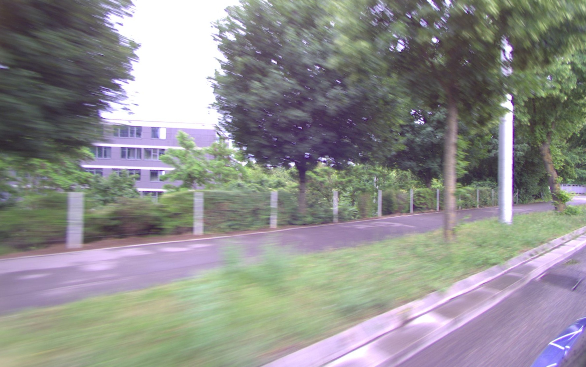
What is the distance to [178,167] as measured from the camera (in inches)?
1027

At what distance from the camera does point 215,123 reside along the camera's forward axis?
1303cm

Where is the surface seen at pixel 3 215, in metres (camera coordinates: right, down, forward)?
(-5.23, 0.56, 5.99)

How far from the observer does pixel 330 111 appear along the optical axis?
8.93 metres

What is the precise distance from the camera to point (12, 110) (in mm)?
5789

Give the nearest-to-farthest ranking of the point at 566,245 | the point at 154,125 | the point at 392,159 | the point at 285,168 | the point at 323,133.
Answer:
the point at 566,245
the point at 323,133
the point at 285,168
the point at 392,159
the point at 154,125

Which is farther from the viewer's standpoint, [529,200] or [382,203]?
[529,200]

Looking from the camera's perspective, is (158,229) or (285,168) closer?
(158,229)

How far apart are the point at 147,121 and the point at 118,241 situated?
55.4m

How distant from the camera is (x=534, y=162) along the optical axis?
2494 cm

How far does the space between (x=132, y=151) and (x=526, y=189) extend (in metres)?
56.6

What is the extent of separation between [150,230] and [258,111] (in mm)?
4666

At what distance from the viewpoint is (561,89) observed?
11.8m

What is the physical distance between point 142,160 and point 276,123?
173 feet

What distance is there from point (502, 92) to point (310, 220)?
20.7ft

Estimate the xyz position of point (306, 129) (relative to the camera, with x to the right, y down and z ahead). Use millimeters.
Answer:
(437, -1673, 10526)

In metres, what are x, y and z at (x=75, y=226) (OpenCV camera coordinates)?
(-4.37, 0.82, 6.66)

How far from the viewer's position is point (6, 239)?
23.1 feet

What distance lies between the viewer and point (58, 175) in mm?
23175

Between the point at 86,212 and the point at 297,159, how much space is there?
6753 millimetres

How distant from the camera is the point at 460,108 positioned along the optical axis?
793cm

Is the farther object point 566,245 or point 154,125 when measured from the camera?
point 154,125

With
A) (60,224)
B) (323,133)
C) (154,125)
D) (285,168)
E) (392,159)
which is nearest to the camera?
(60,224)
